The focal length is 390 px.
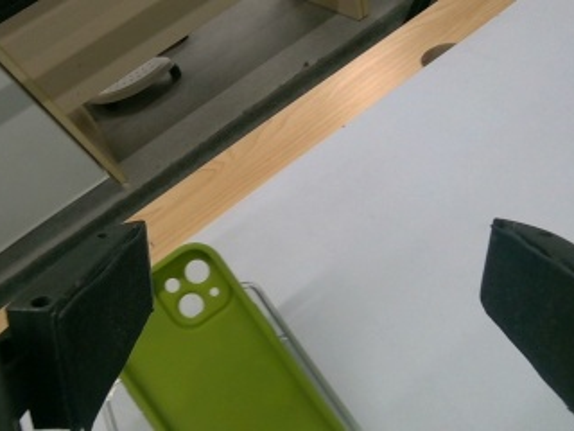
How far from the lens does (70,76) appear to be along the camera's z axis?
1.132 metres

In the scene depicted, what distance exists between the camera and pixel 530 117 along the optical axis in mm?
309

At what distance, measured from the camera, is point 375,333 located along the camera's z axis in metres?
0.250

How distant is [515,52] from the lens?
13.90 inches

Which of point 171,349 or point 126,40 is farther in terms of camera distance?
point 126,40

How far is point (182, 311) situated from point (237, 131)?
132.4 centimetres

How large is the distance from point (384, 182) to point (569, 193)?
0.123m

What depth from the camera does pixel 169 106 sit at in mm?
1627

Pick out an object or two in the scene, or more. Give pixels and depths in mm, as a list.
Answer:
- green phone case [226,358]: 201 mm

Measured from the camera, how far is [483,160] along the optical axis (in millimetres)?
299

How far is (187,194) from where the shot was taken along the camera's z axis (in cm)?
40.2

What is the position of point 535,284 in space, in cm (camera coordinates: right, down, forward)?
(5.0, 1.4, 8.0)

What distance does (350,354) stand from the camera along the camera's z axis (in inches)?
9.73

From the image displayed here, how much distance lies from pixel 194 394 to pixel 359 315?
11.7 centimetres

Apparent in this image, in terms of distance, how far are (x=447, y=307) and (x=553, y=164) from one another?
13.5 cm

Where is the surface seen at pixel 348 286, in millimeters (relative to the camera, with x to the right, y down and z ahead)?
(43, 50, 274)

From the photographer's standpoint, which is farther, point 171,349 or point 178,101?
point 178,101

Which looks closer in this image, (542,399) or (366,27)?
(542,399)
